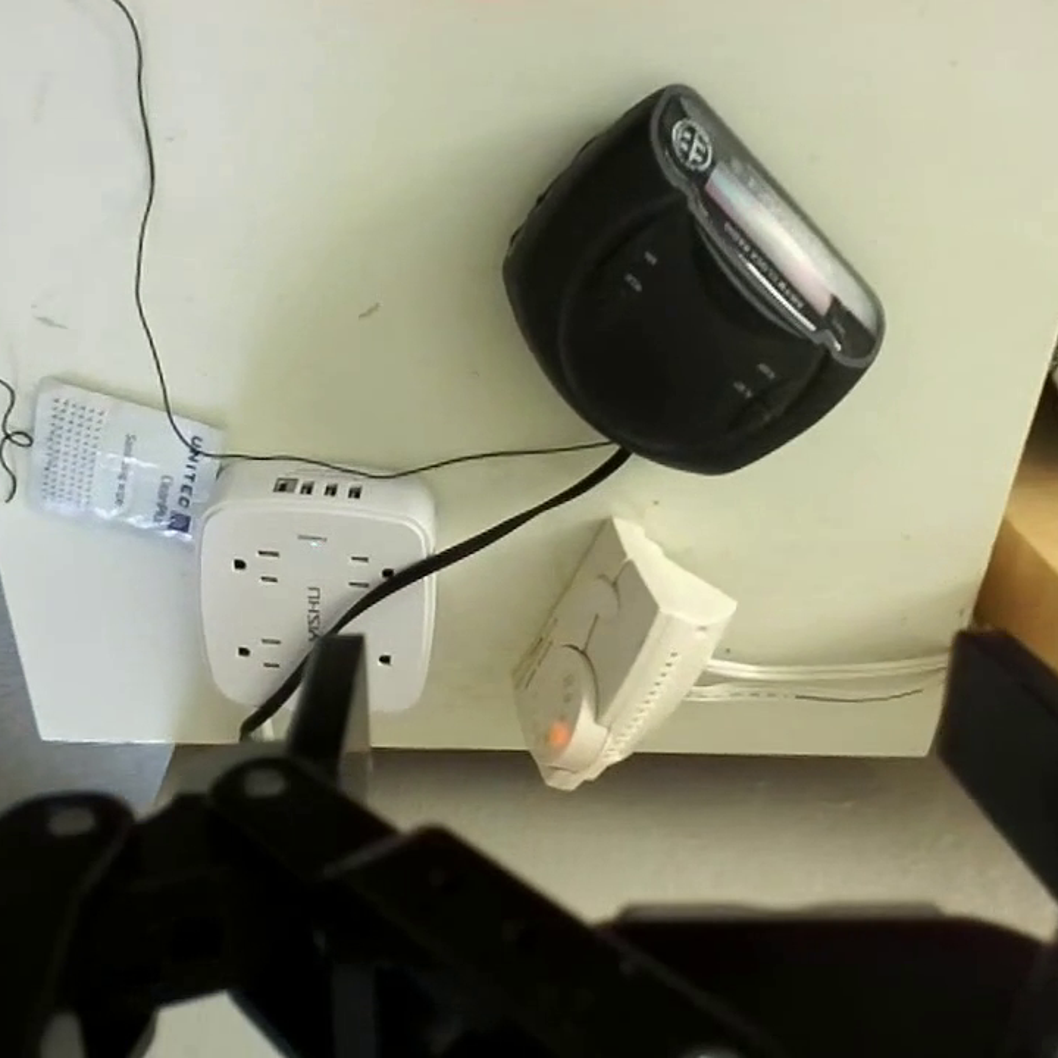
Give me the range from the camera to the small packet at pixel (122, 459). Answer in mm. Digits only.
468
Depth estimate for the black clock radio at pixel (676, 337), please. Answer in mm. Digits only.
388
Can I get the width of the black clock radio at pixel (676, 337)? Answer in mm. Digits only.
134
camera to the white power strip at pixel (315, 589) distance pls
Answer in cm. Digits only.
45.6
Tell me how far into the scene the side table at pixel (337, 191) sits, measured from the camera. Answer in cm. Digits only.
41.3
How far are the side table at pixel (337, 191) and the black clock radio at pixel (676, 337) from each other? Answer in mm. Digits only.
141
